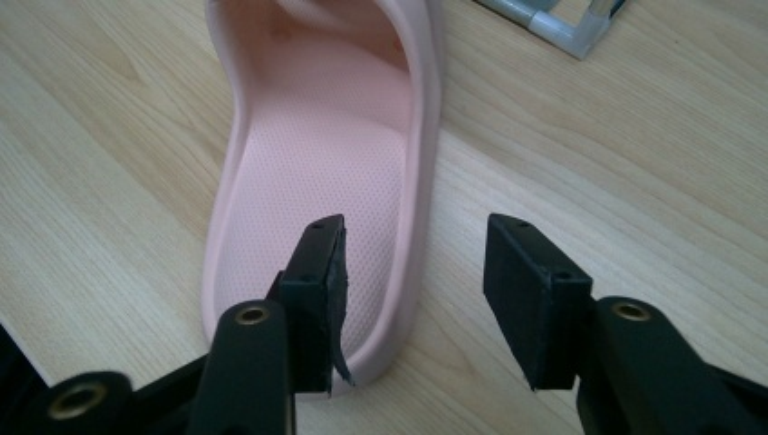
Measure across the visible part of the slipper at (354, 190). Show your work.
Real span ≈ 8.9 cm
Opposite edges: (220, 188), (430, 192)
Span in pixels = √((430 − 220)² + (192 − 188)²) = 210 px
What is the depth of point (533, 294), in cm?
7.5
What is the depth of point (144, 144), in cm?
20.7
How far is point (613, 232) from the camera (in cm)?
18.1
